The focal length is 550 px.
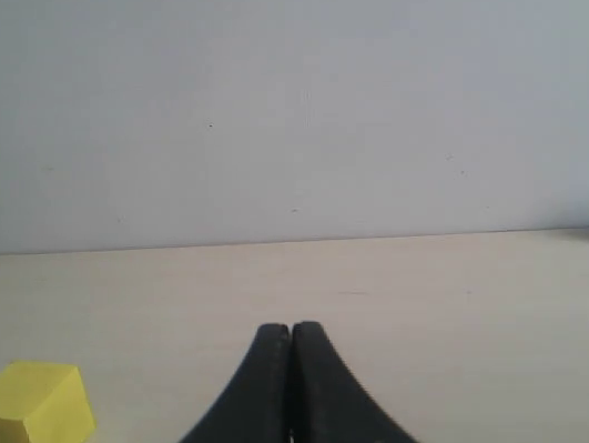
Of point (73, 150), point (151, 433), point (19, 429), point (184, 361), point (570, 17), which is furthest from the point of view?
point (73, 150)

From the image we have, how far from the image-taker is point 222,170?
679 millimetres

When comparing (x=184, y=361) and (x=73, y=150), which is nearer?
(x=184, y=361)

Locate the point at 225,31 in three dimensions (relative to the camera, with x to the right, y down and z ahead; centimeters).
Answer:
(-7.9, -21.7, 62.2)

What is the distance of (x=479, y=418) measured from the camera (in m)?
0.390

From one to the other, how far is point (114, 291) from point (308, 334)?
55.4 centimetres

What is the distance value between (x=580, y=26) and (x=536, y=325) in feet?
1.085

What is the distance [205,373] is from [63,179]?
377 millimetres

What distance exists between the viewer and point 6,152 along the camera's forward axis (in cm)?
70.2

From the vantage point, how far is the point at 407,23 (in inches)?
23.70

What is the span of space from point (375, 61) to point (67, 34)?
362 mm

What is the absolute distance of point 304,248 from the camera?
0.678m

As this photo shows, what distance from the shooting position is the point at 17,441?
0.347m

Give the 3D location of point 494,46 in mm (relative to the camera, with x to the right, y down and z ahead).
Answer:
(217, -191, 602)

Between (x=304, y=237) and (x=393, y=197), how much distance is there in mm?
123

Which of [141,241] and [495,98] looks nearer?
[495,98]

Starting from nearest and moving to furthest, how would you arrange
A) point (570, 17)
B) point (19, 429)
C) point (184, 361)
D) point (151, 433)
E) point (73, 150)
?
point (19, 429) → point (151, 433) → point (184, 361) → point (570, 17) → point (73, 150)

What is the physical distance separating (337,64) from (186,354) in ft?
1.169

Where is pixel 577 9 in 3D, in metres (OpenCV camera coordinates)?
(0.298, -0.224, 0.584)

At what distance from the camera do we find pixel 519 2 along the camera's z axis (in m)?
0.586

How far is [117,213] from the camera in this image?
715mm

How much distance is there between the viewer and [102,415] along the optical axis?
42.0 centimetres

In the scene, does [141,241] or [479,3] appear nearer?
[479,3]
